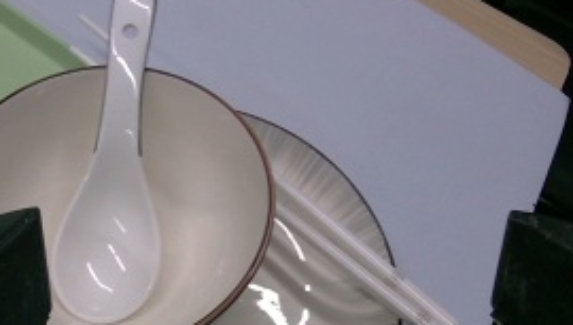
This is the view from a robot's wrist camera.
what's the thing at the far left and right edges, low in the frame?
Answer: Those are dark gripper fingers, one on each side.
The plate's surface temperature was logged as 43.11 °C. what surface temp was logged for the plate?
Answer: 43.11 °C
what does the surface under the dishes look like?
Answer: It's a flat, pale blue-lavender surface.
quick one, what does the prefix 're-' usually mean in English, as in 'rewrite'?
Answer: It usually means 'again' or 'back'.
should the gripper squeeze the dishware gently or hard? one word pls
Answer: Gently
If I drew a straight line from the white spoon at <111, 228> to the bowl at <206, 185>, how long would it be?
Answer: 46 millimeters
